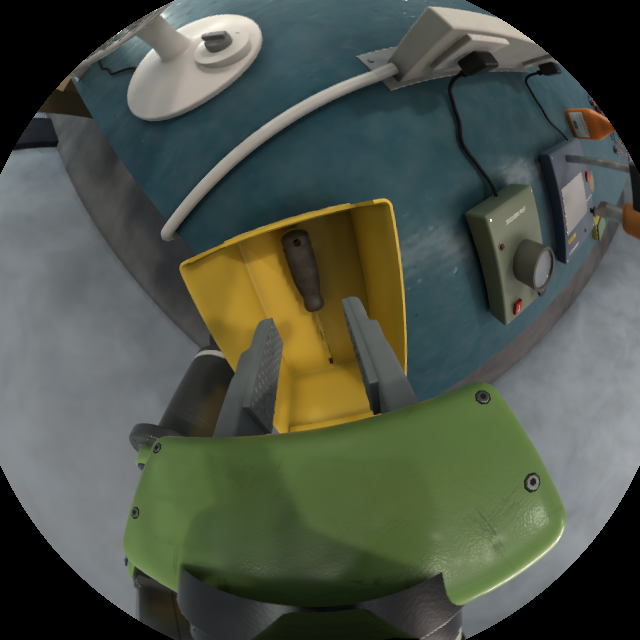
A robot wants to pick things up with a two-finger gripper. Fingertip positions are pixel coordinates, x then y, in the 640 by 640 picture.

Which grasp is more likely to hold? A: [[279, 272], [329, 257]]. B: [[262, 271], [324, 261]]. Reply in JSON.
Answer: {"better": "A", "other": "blocked"}

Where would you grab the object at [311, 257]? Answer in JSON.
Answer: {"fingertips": [[284, 274], [326, 262]]}

